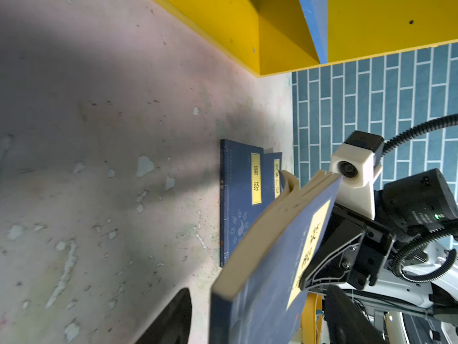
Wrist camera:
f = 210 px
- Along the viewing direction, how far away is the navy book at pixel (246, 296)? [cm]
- 6.5 cm
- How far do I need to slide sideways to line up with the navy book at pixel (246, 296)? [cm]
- left by 0.3 cm
